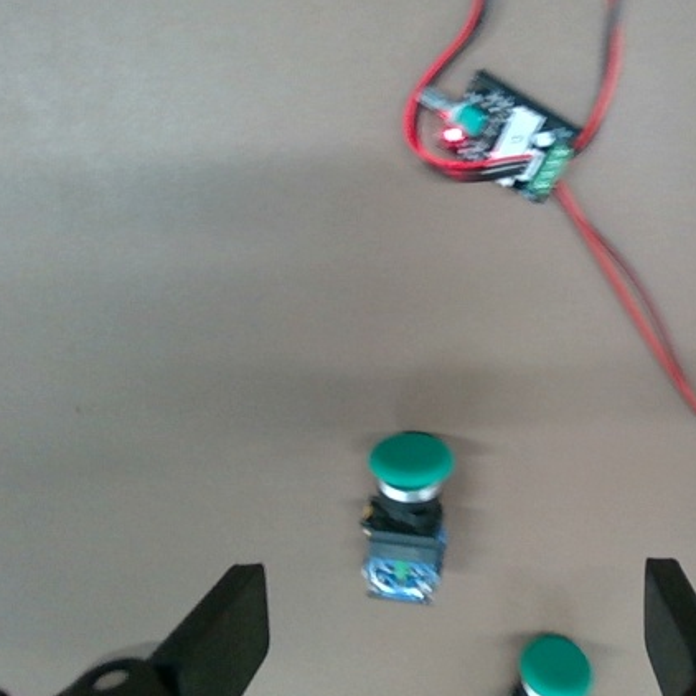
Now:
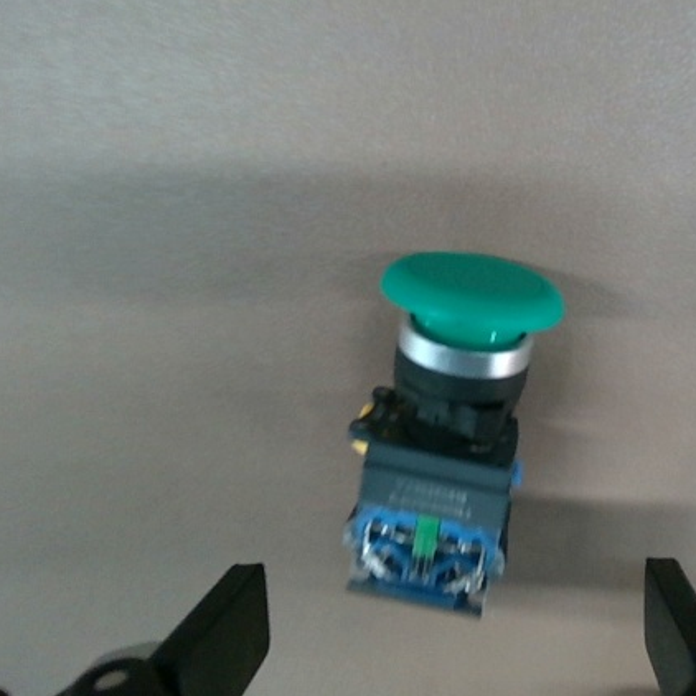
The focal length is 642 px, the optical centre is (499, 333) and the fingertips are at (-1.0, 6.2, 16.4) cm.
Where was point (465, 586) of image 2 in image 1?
[424, 591]
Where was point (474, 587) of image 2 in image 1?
[428, 591]
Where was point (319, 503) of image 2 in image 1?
[348, 555]
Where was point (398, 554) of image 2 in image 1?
[389, 579]
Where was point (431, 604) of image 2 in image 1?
[408, 601]
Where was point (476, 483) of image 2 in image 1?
[420, 544]
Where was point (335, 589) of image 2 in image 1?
[361, 596]
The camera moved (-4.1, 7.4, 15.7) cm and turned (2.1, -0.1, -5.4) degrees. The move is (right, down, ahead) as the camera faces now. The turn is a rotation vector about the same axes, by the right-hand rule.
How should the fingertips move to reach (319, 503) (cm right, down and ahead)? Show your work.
In image 1: (348, 555)
Lens distortion: small
Without the rotation = (348, 555) rotated by (-2.1, 0.1, 5.4) degrees = (326, 566)
Parallax in y = 566 - 503 = 63 px
Pixels from centre = 566 - 333 = 233 px
Depth = (focal length × move down - pixels from centre × move ahead) / parallax = (642 × 7.4 - 233 × 15.7) / 63 = (4750.8 - 3658.1) / 63 = 1092.7 / 63 = 17.3 cm
Right of the camera = (x - centre x) × depth / focal length = (319 - 499) × 17.3 / 642 = -4.9 cm
Down from the camera = (y - centre y) × depth / focal length = (503 - 333) × 17.3 / 642 = 4.6 cm
From the fingertips = (right, down, depth) - fingertips = (-4.9, 4.6, 17.3) - (-1.0, 6.2, 16.4) = (-3.9, -1.6, 0.9) cm
Would the fingertips close on that exact spot? maybe
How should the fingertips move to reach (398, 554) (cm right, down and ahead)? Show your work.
In image 1: (389, 579)
Lens distortion: small
Without the rotation = (389, 579) rotated by (-2.1, 0.1, 5.4) degrees = (364, 595)
Parallax in y = 595 - 554 = 41 px
Pixels from centre = 595 - 333 = 262 px
Depth = (focal length × move down - pixels from centre × move ahead) / parallax = (642 × 7.4 - 262 × 15.7) / 41 = (4750.8 - 4113.4) / 41 = 637.4 / 41 = 15.5 cm
Right of the camera = (x - centre x) × depth / focal length = (398 - 499) × 15.5 / 642 = -2.4 cm
Down from the camera = (y - centre y) × depth / focal length = (554 - 333) × 15.5 / 642 = 5.3 cm
From the fingertips = (right, down, depth) - fingertips = (-2.4, 5.3, 15.5) - (-1.0, 6.2, 16.4) = (-1.4, -0.9, -0.9) cm
Would the fingertips close on that exact spot? yes
